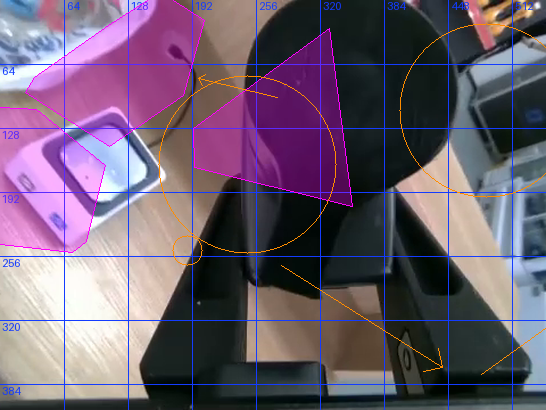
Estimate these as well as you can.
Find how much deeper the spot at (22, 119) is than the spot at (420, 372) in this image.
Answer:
The spot at (22, 119) is 0.312 metres farther back.
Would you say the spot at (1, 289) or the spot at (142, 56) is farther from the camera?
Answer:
The spot at (142, 56), by depth.
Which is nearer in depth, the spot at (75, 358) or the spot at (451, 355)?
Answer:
The spot at (451, 355) is closer.
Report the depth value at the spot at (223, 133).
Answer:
It's about 0.574 metres away.
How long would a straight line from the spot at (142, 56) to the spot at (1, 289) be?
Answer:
They're about 0.346 metres apart.
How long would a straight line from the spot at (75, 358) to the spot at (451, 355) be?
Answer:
Close to 0.387 metres.
